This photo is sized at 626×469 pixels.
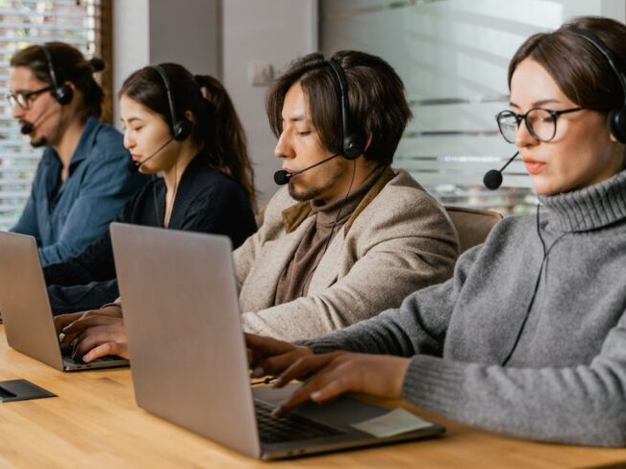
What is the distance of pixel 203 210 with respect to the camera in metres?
2.45

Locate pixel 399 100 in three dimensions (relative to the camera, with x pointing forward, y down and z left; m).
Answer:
(2.04, -0.24, -0.16)

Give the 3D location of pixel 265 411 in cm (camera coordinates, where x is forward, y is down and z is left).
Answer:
(122, 19, 5)

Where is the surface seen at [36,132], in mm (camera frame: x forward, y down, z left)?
(3180, -290, 783)

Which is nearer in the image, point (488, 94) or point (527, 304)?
point (527, 304)

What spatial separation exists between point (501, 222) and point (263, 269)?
714 millimetres

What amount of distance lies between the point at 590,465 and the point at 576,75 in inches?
19.5

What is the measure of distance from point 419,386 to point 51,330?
649 mm

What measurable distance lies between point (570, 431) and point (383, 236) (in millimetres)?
760

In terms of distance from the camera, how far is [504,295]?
4.62 feet

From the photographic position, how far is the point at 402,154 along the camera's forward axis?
3508mm

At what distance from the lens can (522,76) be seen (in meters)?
1.40

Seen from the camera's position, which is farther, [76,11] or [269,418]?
[76,11]

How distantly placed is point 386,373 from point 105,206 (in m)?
1.87

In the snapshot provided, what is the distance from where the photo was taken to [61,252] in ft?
9.41

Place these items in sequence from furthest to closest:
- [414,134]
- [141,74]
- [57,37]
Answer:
[57,37], [414,134], [141,74]

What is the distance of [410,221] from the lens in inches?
72.2

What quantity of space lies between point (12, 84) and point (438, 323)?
2039 millimetres

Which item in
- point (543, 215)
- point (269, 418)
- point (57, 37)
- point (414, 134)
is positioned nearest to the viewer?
point (269, 418)

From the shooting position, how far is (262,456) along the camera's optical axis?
106cm

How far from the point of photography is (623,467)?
3.50 feet

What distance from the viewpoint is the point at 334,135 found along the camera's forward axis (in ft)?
6.53
